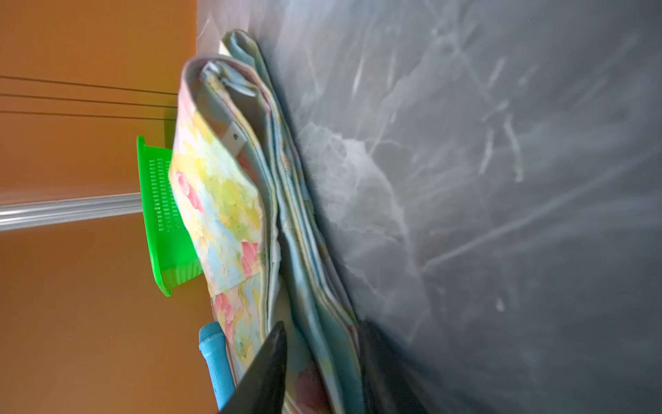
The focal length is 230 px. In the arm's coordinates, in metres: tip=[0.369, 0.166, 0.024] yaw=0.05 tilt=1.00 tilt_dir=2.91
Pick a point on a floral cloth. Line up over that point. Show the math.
Floral cloth: at (242, 199)
Going straight down, the gripper lands at: (341, 326)
Error right in the image ≈ -0.057 m
Error up in the image ≈ 0.045 m
Image right, in the arm's axes = (cos(yaw), sin(yaw)) = (cos(0.05), sin(0.05)) = (0.999, 0.050)
Image up, in the arm's axes = (-sin(yaw), cos(yaw)) = (-0.050, 0.999)
Move = error right · image right + error up · image up = -0.057 · (0.999, 0.050) + 0.045 · (-0.050, 0.999) = (-0.059, 0.042) m
Target = tip + move = (0.369, 0.166) + (-0.059, 0.042) = (0.310, 0.208) m
Length of the move = √((-0.059)² + 0.042²) = 0.072 m
Lined up before moving (within 0.02 m)? 0.072 ≥ 0.02, so no
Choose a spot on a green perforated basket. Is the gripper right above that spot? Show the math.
Green perforated basket: at (176, 263)
Going straight down, the gripper lands at: (341, 326)
Error right in the image ≈ -0.394 m
Error up in the image ≈ -0.120 m (measured in the arm's xy plane; from this camera angle, the point appears above the landing spot)
Image right, in the arm's axes = (cos(yaw), sin(yaw)) = (cos(0.05), sin(0.05)) = (0.999, 0.050)
Image up, in the arm's axes = (-sin(yaw), cos(yaw)) = (-0.050, 0.999)
Move = error right · image right + error up · image up = -0.394 · (0.999, 0.050) + (-0.120) · (-0.050, 0.999) = (-0.388, -0.140) m
Target = tip + move = (0.369, 0.166) + (-0.388, -0.140) = (-0.019, 0.026) m
Length of the move = √((-0.388)² + (-0.140)²) = 0.412 m
Lined up (within 0.02 m)? 0.412 ≥ 0.02, so no
